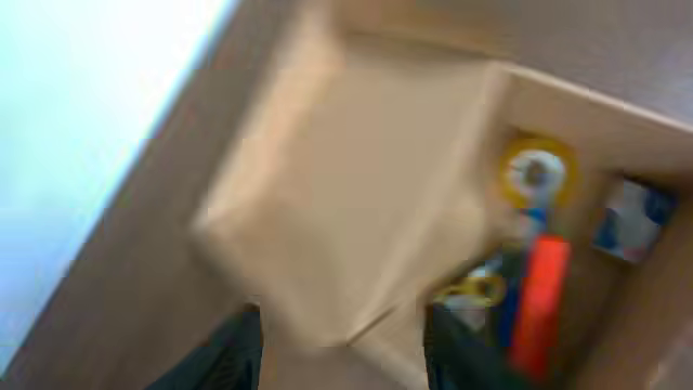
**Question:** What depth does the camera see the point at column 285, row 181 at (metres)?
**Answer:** Roughly 0.273 m.

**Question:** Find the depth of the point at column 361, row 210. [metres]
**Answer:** The camera is 0.235 m from the point at column 361, row 210.

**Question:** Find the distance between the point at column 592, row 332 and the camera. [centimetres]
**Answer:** The point at column 592, row 332 sits about 25.6 cm away.

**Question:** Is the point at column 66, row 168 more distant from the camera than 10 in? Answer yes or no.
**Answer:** yes

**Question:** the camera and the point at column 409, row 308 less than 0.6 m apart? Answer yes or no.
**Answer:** yes

